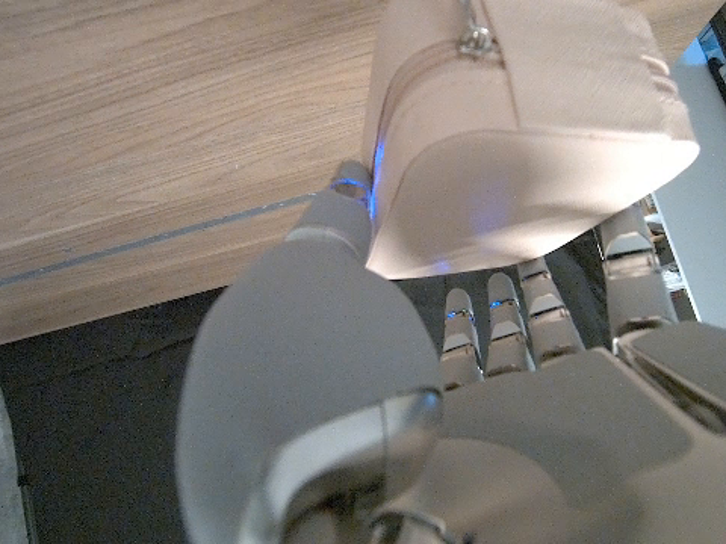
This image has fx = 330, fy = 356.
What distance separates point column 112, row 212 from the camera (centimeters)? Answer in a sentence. Seen from the camera, point column 112, row 212 lies at a depth of 47.2 cm.
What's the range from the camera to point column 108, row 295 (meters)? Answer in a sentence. Looking through the camera, point column 108, row 295 is about 0.730 m away.
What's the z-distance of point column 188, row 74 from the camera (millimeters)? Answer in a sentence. In camera coordinates, point column 188, row 74 has a depth of 310 mm.
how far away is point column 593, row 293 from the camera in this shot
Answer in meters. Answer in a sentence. Point column 593, row 293 appears at a camera distance of 0.693 m.
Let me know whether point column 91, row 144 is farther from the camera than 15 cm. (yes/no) Yes
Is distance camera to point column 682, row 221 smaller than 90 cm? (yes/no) No
